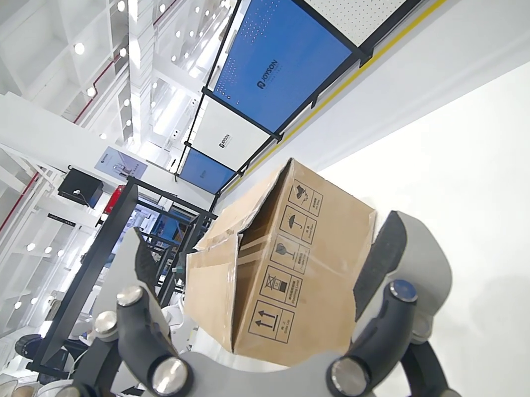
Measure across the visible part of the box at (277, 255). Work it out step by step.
Physical span: about 22.6 cm
Edge pixels: (257, 358), (297, 162)
Apparent span = sqrt((297 - 257)^2 + (358 - 162)^2) = 200 px
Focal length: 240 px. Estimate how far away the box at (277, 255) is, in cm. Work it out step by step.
Distance = focal length * physical span / apparent span = 240 * 22.6 / 200 = 27.1 cm
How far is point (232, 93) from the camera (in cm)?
300.1
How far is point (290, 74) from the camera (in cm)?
252.3
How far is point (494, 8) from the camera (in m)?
1.048
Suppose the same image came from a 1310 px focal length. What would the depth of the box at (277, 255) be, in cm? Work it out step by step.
Distance = focal length * physical span / apparent span = 1310 * 22.6 / 200 = 148.0 cm
